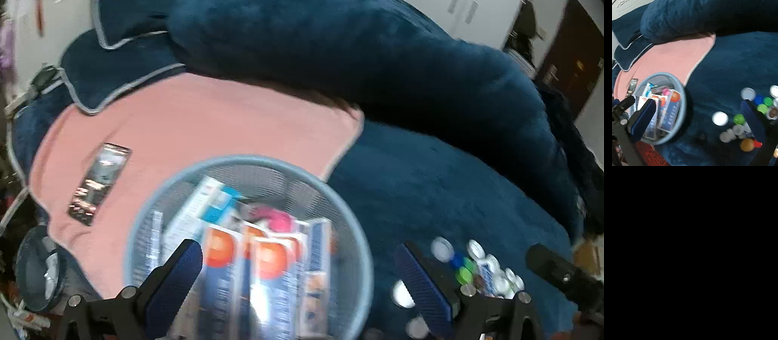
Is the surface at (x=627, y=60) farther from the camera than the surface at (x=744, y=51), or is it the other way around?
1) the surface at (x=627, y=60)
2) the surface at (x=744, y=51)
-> 1
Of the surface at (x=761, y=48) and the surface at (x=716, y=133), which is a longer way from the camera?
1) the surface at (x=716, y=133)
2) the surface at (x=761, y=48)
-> 2
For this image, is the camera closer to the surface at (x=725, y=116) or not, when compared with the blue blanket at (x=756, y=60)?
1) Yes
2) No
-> 1
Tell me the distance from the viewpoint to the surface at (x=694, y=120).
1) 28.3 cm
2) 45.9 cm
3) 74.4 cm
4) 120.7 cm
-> 1
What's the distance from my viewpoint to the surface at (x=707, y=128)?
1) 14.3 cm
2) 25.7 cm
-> 2
